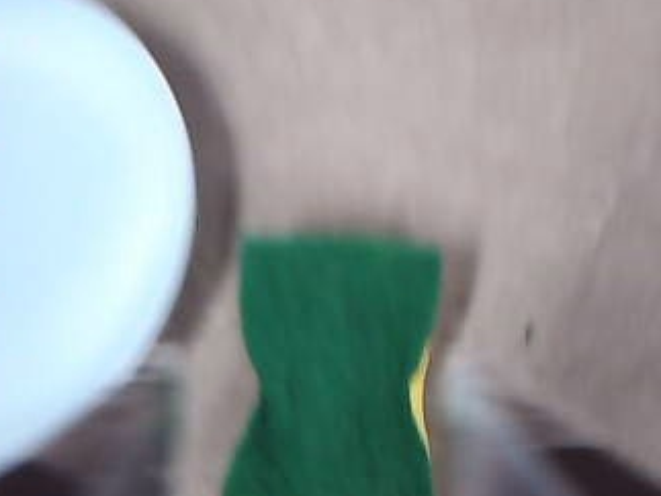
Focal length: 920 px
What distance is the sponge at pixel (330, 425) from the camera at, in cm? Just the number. 27.9
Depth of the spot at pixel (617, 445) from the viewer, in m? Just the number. 0.297
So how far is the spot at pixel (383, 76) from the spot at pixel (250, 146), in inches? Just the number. 2.3
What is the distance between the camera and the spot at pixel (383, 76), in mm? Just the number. 350
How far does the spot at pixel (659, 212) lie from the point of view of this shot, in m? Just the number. 0.319
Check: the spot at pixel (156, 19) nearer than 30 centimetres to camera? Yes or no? no
